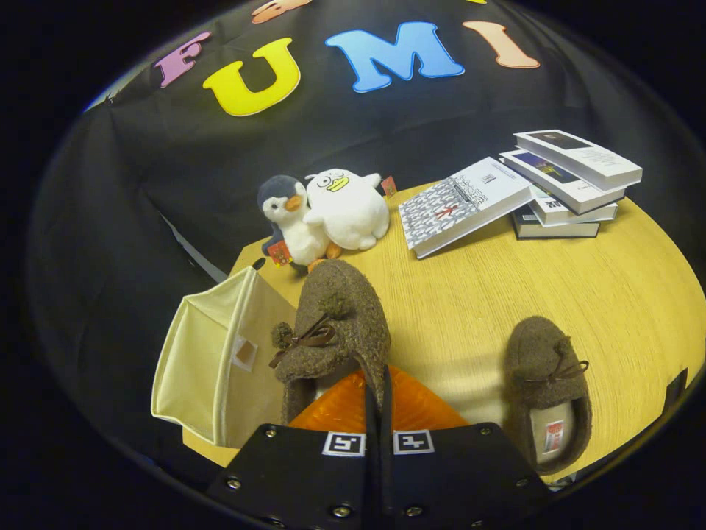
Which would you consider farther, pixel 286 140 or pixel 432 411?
pixel 286 140

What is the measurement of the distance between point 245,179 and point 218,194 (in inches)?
5.29

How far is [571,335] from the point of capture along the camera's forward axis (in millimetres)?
195

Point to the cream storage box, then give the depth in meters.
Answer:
(209, 368), 0.328 meters

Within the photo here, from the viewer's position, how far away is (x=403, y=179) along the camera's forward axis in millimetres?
715

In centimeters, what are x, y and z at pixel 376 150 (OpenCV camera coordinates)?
(6.3, -39.7, 65.2)

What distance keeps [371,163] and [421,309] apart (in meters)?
0.56

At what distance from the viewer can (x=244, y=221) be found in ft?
2.75

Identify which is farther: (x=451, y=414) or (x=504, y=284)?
(x=504, y=284)

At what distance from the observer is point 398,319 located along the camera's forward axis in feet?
1.15

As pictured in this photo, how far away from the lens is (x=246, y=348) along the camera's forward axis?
224 millimetres

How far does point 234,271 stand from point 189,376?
498 mm

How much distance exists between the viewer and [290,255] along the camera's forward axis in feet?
1.60

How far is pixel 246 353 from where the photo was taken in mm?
221

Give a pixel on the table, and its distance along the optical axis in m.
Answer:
[562, 280], 0.251 m

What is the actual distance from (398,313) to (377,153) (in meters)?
0.56

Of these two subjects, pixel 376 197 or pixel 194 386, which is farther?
pixel 376 197

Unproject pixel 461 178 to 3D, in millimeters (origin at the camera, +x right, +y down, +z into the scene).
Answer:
(216, -207, 429)

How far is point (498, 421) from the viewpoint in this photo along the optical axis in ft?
0.59
